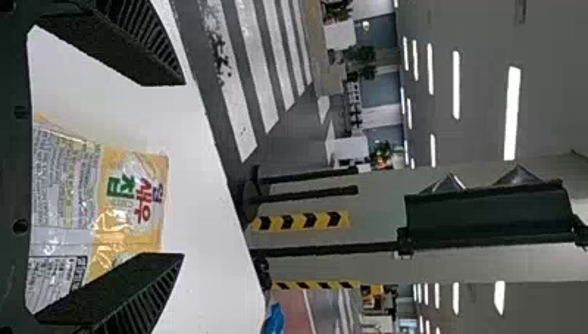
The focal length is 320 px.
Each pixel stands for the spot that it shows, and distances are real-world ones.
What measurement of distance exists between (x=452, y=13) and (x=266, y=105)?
4487 mm

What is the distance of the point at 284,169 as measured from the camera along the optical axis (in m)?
3.749

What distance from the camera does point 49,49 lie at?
0.310 meters

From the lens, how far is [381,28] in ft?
45.068

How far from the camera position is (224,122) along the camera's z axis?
7.737 ft

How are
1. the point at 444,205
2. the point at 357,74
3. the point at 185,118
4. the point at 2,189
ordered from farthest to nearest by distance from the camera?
the point at 357,74 > the point at 444,205 > the point at 185,118 > the point at 2,189

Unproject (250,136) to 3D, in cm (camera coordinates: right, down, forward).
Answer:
(-38.2, -27.4, 283.8)

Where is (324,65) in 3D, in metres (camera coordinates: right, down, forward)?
(0.657, -2.201, 6.909)

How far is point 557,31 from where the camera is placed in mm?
2708

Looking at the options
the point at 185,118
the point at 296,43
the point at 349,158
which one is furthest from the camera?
the point at 349,158

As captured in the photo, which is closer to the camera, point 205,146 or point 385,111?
point 205,146

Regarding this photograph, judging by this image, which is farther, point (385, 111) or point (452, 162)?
point (385, 111)

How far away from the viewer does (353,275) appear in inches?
103.17

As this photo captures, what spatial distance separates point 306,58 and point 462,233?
4.978 m

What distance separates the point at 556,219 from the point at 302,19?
5.426 meters

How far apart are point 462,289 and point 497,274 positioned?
5.355 meters

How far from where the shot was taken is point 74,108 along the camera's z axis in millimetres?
328

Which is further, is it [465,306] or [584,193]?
[465,306]

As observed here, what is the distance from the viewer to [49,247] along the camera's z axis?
0.230 m

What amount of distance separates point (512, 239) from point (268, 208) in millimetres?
1796

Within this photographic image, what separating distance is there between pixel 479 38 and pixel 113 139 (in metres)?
5.345

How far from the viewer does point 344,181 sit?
3.026 m

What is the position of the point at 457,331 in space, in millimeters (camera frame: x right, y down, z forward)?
(4071, 4094, 7755)
